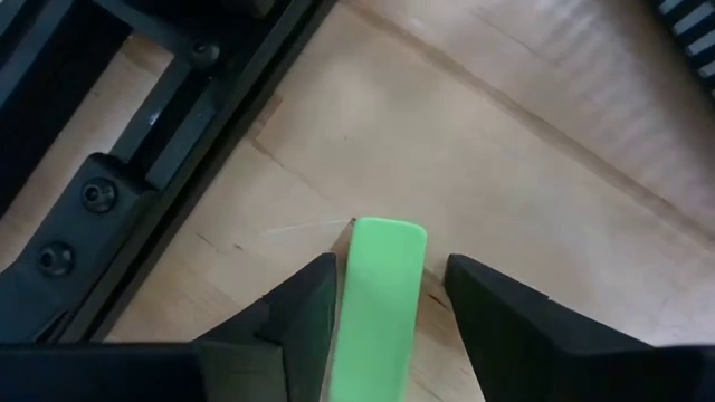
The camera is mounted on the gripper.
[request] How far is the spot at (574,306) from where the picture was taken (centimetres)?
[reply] 11 centimetres
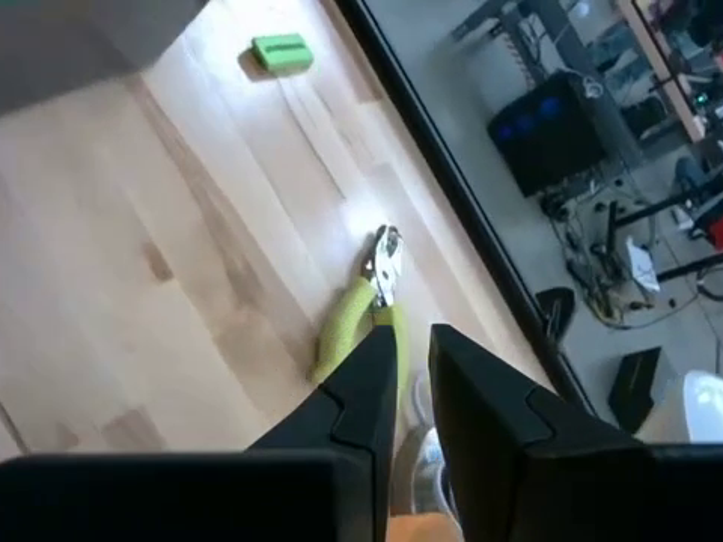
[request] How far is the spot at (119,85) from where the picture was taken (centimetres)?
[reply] 26 centimetres
